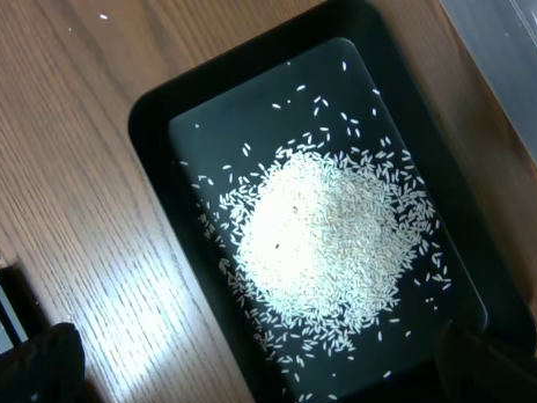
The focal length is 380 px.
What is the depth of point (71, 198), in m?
0.297
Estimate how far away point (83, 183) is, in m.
0.296
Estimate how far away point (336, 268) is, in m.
0.283
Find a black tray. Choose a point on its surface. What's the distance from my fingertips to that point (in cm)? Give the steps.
Where the fingertips would meet: at (252, 342), depth ≈ 9.5 cm
Black tray: at (205, 114), depth ≈ 28.8 cm
Forward = object depth − fingertip depth = 28.8 − 9.5 = 19.3 cm
Right of the fingertips ≈ -3.8 cm
Down from the fingertips ≈ -10.7 cm
Total distance = √(forward² + right² + down²) = √(19.3² + (-3.8)² + (-10.7)²) = 22.4 cm
